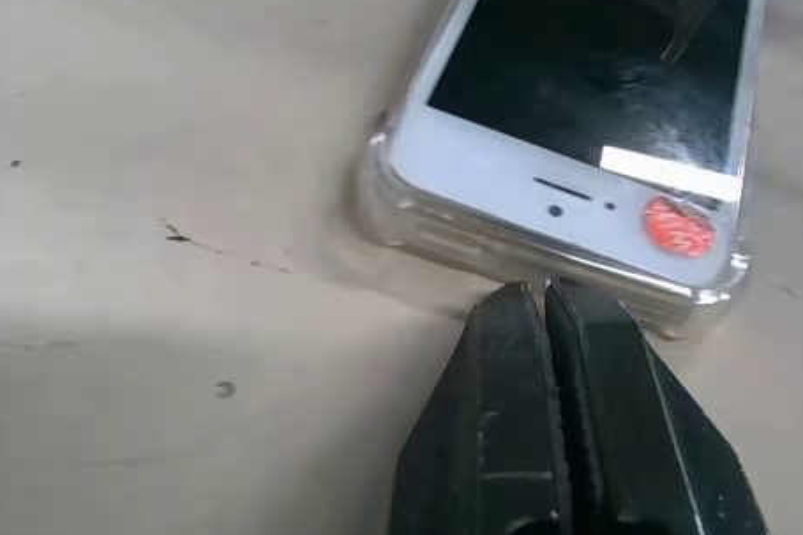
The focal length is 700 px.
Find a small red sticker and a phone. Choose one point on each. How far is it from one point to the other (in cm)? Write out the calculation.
Small red sticker: at (682, 230), depth ≈ 11.1 cm
Phone: at (572, 115), depth ≈ 12.1 cm
Offset in the image plane ≈ 2.6 cm
Depth offset = 12.1 - 11.1 = 1.0 cm
Total distance = √(offset in the image plane² + depth offset²) = √(2.6² + 1.0²) = 2.8 cm
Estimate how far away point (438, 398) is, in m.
0.079
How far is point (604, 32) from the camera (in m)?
0.135
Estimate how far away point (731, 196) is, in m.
0.117
